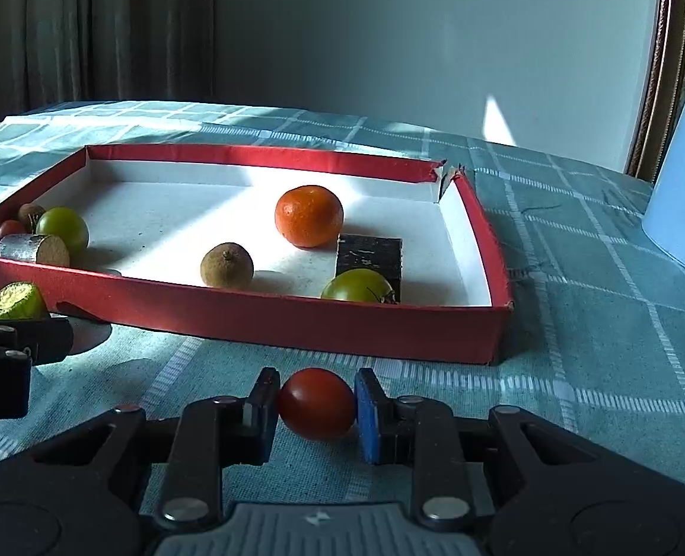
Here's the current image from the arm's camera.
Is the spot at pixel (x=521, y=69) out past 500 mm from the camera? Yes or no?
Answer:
Yes.
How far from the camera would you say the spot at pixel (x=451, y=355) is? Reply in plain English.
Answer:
The depth is 205 mm.
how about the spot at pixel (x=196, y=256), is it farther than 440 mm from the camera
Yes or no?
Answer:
No.
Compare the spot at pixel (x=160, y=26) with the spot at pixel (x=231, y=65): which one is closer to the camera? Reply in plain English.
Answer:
I'd say the spot at pixel (x=160, y=26).
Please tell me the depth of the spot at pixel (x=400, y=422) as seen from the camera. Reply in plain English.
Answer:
It's 99 mm away.
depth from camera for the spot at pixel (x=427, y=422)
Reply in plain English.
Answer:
87 mm from the camera.
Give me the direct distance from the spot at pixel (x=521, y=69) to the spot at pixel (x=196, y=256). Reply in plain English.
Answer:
I get 965 mm.
